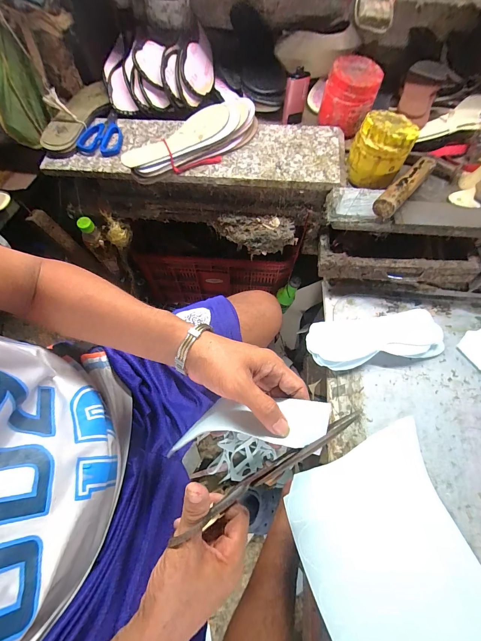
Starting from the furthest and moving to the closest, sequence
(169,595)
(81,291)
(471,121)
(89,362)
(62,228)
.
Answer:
(62,228), (471,121), (89,362), (81,291), (169,595)

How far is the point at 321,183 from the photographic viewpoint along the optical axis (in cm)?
51.6

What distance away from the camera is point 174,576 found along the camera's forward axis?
244 millimetres

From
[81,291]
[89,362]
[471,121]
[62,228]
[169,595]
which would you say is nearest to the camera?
[169,595]

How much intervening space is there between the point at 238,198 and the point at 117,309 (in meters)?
0.370

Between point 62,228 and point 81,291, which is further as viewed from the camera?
point 62,228

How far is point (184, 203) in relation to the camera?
591 mm

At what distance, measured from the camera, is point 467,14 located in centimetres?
70.4

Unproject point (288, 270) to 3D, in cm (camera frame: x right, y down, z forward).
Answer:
(14.8, -15.4, 88.1)

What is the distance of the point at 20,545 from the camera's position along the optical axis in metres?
0.254

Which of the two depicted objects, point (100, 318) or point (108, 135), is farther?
point (108, 135)

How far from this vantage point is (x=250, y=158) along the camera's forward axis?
0.544 m

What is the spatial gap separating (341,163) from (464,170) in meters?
0.242

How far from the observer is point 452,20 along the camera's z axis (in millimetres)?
712

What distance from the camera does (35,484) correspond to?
0.273 metres

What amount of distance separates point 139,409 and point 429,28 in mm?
1138

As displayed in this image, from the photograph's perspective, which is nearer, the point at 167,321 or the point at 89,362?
the point at 167,321

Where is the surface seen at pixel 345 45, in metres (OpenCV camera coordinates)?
(0.224, -0.587, 0.609)

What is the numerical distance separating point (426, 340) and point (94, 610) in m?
0.651

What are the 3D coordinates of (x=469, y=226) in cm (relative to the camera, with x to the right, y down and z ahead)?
(40.3, -16.4, 50.1)

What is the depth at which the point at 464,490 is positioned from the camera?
0.466m

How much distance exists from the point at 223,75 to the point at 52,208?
1.741ft

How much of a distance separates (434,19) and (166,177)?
0.816 m
